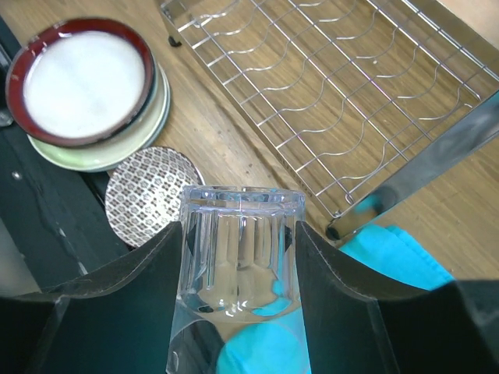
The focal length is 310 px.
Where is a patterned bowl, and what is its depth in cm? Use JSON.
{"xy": [146, 183], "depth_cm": 38.5}
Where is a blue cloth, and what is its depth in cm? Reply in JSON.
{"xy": [270, 347], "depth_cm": 33.3}
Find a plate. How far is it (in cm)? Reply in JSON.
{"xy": [101, 156], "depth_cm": 41.3}
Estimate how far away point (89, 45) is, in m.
0.440
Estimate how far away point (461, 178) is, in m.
0.393
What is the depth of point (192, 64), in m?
0.473
